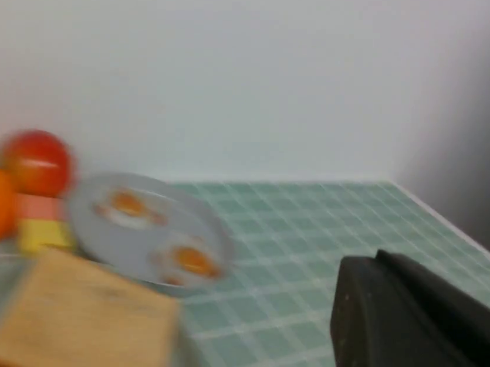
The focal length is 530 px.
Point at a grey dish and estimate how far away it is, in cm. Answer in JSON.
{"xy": [131, 243], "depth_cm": 52.0}
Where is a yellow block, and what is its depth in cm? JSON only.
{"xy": [41, 233], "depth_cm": 45.2}
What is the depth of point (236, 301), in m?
0.525
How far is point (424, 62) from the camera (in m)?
0.778
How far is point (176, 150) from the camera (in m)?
0.651
